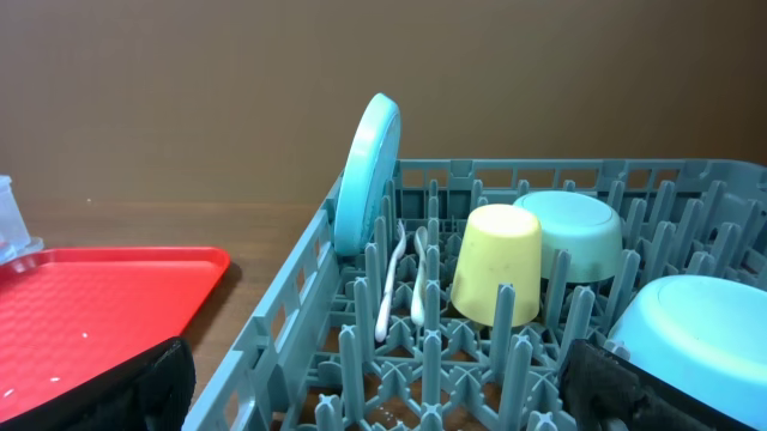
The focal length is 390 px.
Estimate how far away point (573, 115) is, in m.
0.551
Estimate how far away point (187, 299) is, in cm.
42.5
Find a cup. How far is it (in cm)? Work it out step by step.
Pixel: (499, 258)
Opposite edges: (456, 264), (539, 267)
Size in pixels = sqrt((539 - 456)^2 + (267 - 264)^2) = 83 px
True size ≈ 6.6 cm
Distance = focal length * true size / size in pixels = 390 * 6.6 / 83 = 31.0 cm
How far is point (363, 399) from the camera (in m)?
0.266
